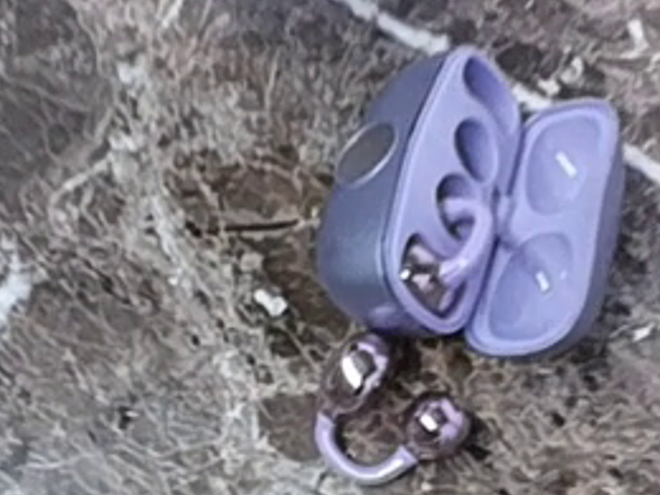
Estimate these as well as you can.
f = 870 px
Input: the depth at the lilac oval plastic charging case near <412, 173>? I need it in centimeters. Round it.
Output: ~16 cm
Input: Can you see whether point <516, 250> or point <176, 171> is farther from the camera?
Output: point <176, 171>
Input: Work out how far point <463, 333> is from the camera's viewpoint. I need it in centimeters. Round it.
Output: ~17 cm
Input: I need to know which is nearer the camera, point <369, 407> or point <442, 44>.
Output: point <369, 407>
